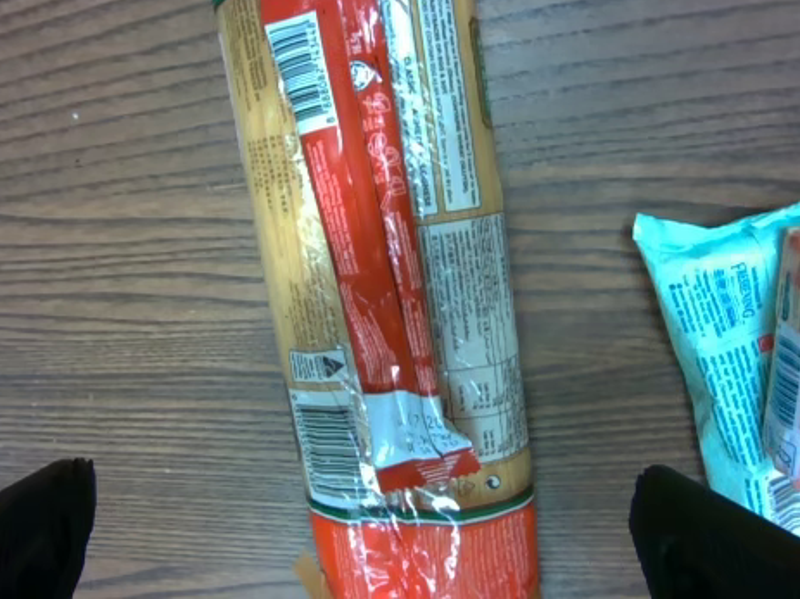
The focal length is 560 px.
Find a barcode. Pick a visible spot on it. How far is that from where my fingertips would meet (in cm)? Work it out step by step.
Where the fingertips would meet: pixel (365, 492), depth ≈ 9.5 cm
Barcode: pixel (292, 35), depth ≈ 16.1 cm
Ahead = object depth - fingertip depth = 16.1 - 9.5 = 6.6 cm
Right of the fingertips ≈ -2.1 cm
Down from the fingertips ≈ -10.7 cm
Straight-line distance = sqrt(ahead^2 + right^2 + down^2) = sqrt(6.6^2 + (-2.1)^2 + (-10.7)^2) = 12.7 cm
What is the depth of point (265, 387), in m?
0.226
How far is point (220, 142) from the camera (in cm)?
21.0
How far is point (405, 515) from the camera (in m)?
0.190
